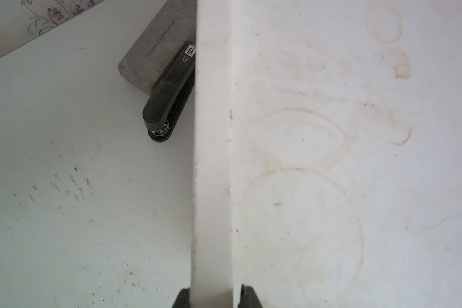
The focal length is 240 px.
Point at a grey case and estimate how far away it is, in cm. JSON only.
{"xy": [170, 29], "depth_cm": 38.0}
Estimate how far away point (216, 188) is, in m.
0.088
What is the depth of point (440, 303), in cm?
11.2
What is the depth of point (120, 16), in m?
0.424
